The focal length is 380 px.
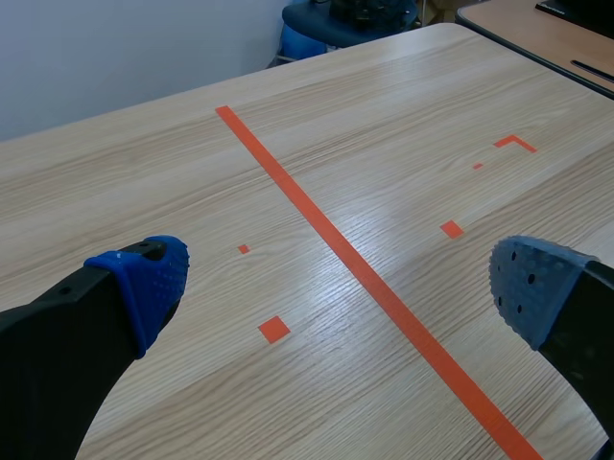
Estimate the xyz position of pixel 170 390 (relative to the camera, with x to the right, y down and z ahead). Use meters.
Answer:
(-0.105, 0.116, 0.282)

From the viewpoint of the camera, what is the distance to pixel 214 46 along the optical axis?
1.361m

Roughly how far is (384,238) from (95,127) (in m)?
0.382

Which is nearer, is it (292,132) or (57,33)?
(292,132)

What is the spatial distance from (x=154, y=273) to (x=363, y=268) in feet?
0.917

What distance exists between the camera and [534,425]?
0.280 meters

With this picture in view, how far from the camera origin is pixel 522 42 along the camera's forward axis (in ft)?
2.287

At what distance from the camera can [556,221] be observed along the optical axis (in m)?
0.411

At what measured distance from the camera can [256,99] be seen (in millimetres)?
529

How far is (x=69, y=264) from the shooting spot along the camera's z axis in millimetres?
345

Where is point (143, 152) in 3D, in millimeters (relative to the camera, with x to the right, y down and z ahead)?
(-198, -101, 447)

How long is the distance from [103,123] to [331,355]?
0.409 metres

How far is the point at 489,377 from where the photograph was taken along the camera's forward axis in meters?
0.301

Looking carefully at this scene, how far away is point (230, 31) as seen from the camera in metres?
1.392

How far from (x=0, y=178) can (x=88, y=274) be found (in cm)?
44.3

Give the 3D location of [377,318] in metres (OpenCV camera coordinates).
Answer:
(0.058, 0.071, 0.328)

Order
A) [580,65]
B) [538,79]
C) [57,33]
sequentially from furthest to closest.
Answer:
[57,33]
[580,65]
[538,79]

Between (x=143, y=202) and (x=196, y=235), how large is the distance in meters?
0.076

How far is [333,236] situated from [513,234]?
0.631 feet

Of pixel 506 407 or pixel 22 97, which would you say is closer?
pixel 506 407

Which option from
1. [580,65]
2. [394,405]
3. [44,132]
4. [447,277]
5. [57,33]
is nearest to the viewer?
[394,405]

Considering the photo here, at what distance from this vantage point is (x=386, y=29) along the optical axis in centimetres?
146.0

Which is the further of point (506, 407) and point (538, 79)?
point (538, 79)
